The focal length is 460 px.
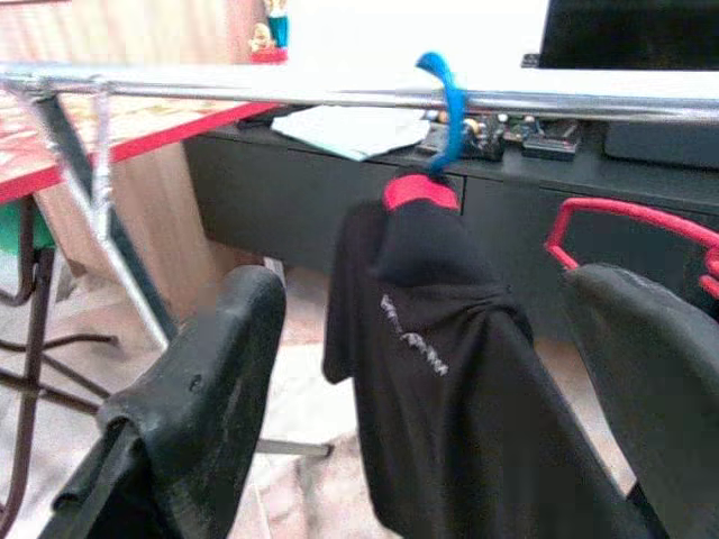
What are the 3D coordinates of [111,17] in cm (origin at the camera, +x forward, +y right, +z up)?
(100.5, -55.8, 55.7)

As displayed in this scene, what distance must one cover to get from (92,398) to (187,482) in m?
1.300

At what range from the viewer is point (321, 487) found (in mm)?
929

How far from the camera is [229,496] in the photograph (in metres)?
0.071

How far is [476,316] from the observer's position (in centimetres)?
26.5

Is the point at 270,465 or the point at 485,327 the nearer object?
the point at 485,327

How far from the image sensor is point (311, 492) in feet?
3.028

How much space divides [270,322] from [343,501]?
939mm

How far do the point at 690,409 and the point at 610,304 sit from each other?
0.023m

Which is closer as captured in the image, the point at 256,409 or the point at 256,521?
the point at 256,409

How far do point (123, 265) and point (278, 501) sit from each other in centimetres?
66.4

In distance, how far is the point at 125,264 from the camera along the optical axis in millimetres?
456

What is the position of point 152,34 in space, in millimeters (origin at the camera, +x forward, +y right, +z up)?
(1091, -508, 564)

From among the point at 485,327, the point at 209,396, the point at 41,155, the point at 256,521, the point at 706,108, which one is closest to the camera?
the point at 209,396

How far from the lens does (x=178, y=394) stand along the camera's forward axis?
0.204ft

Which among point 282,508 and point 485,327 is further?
point 282,508

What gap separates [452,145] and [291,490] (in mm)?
893

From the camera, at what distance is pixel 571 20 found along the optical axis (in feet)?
2.977

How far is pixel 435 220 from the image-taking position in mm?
262

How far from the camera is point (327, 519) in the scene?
2.877 ft

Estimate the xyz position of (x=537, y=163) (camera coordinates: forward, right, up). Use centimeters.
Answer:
(86.5, 34.1, 19.6)

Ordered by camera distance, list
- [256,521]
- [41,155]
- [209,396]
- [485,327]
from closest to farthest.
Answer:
[209,396], [485,327], [41,155], [256,521]

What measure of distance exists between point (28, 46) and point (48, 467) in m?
0.965
